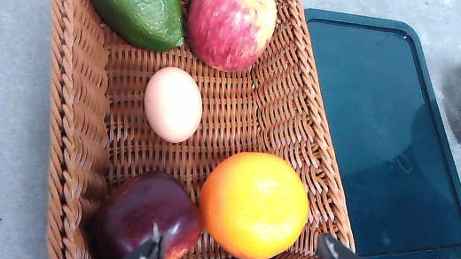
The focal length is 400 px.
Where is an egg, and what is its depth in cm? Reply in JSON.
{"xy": [173, 103], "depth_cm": 29.4}
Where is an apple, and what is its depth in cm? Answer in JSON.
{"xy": [231, 19], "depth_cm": 30.3}
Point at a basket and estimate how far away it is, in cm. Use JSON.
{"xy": [74, 115], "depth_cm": 25.4}
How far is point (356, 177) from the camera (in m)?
0.387
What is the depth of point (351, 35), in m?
0.449
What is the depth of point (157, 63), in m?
0.345
